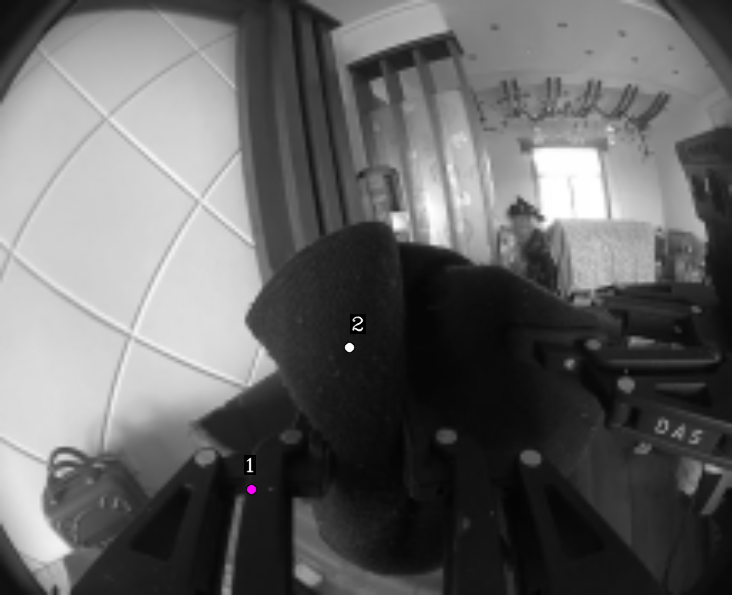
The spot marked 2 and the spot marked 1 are 50 mm apart.
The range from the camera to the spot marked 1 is 53 mm.
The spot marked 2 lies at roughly 85 mm from the camera.
